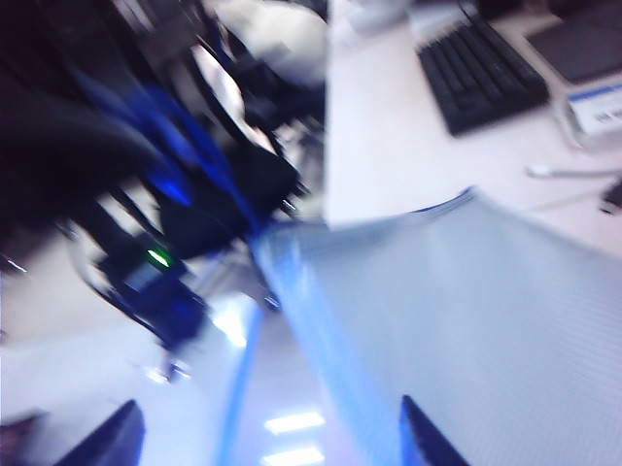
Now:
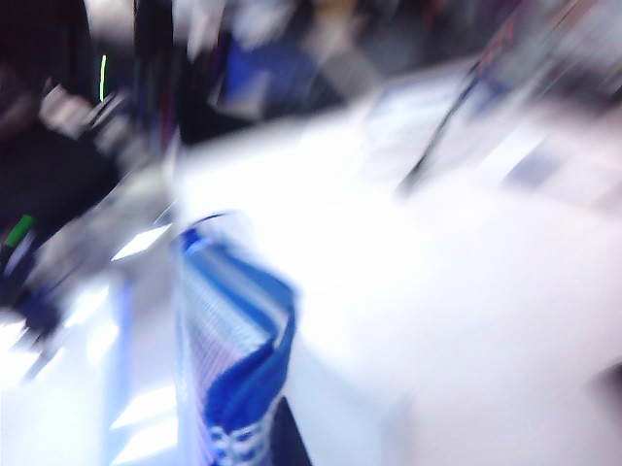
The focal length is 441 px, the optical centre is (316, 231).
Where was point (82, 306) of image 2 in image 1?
[227, 314]
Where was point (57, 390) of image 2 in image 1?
[193, 396]
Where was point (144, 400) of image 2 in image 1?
[265, 423]
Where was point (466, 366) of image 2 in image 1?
out of view
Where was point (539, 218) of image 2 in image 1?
out of view
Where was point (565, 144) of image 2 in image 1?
out of view
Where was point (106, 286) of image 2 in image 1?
[250, 297]
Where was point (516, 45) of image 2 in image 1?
out of view
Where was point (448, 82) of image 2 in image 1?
out of view
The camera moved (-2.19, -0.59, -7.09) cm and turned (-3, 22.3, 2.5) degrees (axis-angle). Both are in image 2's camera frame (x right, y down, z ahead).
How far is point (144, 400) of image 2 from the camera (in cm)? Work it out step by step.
Same point in image 1: (265, 423)
Lens distortion: small
Without the rotation = (265, 423) rotated by (3, -22.3, -2.5) degrees = (86, 425)
Shift in x = 86 - 144 = -58 px
Pixels from centre = 86 - 316 = -230 px
Depth = (focal length × move right - pixels from centre × move ahead) / shift = (441 × (-2.19) - (-230) × (-7.09)) / (-58) = (-965.79 - 1630.7) / (-58) = -2596.49 / (-58) = 44.8 cm
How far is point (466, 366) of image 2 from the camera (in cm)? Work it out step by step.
Same point in image 1: out of view, so can't triangulate
Depth ≈ 40.3 cm
